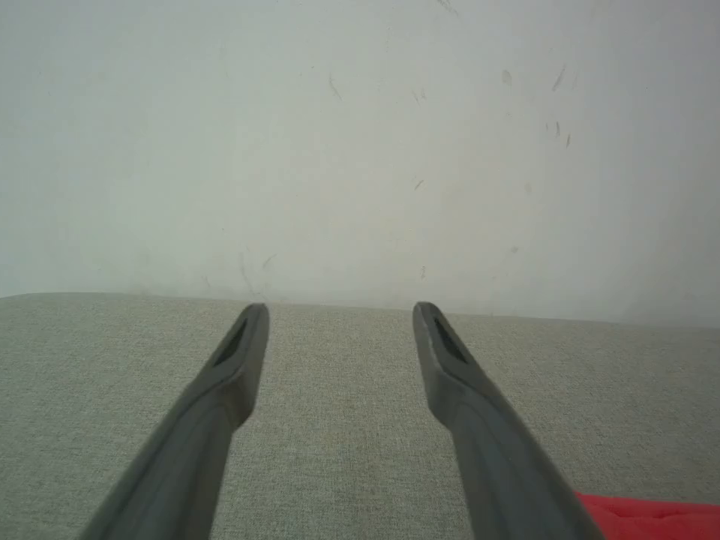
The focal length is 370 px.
Judging from the image, how far is the garment seen at <701, 518> from the point at <49, 174> (centimetres)? Answer in JSON.
Answer:
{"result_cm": 71.7}
Measure the point at <127, 437> to the point at <406, 82>, straight line. I need it in centimetres. Answer in JSON.
Answer:
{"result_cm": 43.0}
Quick one: depth of the point at <406, 82> (centimetres)? Answer in JSON.
Answer:
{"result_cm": 42.3}
How much is the distance from the point at <439, 344> to the point at <424, 267> (centimetres)? Answer in JSON.
Answer:
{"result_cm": 46.1}
Need depth of the garment seen at <701, 518> from the camera. I need it in centimetres. Answer in JSON.
Answer:
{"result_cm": 20.4}
